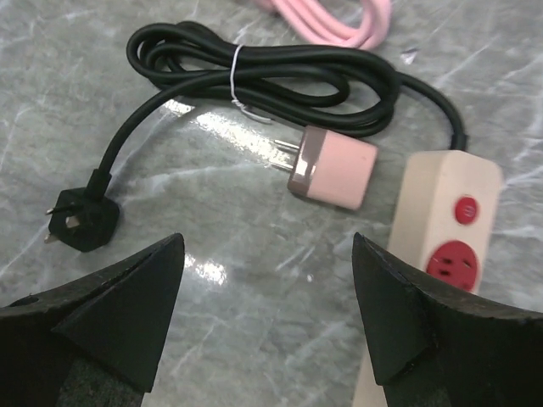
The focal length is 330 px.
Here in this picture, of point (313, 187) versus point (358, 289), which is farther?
point (313, 187)

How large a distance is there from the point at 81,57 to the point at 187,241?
149mm

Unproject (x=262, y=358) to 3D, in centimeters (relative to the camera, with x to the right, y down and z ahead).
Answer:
(-1.0, 10.5, 22.3)

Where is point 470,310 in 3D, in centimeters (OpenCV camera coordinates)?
(3.8, 2.2, 6.6)

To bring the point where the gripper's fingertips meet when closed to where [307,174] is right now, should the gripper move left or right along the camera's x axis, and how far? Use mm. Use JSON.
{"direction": "right", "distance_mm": 23}

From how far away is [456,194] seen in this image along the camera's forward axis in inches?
6.98

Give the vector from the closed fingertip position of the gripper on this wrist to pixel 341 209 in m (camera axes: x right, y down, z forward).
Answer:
(0.047, -0.013, 0.070)

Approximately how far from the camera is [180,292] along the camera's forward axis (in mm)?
226

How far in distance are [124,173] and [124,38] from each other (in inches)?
3.67

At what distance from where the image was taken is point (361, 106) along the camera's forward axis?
21.9cm

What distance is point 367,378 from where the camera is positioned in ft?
0.682

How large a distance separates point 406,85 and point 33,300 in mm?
212

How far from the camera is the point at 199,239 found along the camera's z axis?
22.5 centimetres

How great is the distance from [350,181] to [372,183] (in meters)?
0.032

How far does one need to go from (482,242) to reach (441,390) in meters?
0.142

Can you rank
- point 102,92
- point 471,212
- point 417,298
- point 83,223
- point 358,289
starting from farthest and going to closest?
point 102,92
point 83,223
point 471,212
point 358,289
point 417,298

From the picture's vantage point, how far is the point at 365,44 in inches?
8.02

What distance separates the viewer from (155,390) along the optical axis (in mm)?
227

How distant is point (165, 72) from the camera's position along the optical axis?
205 millimetres

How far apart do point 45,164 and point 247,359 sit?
0.639 feet

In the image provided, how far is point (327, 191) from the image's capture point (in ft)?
0.635

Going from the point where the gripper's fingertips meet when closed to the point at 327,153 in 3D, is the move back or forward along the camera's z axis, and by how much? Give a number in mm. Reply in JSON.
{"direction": "forward", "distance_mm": 44}

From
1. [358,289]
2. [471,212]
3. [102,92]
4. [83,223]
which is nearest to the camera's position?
[358,289]

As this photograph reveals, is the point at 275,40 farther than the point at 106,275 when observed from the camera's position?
Yes

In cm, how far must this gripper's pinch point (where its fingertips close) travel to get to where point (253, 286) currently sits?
8.4

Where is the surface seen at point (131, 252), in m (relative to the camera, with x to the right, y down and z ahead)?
(-0.101, 0.035, 0.228)

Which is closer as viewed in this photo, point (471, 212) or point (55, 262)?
point (471, 212)
